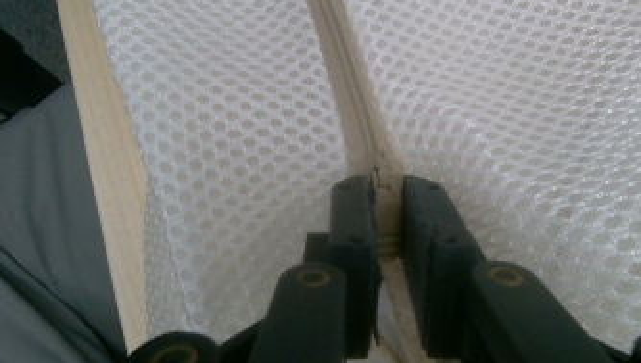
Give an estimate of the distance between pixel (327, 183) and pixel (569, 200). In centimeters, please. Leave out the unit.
5
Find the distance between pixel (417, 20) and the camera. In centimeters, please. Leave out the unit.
10
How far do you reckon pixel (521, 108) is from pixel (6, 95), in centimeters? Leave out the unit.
40
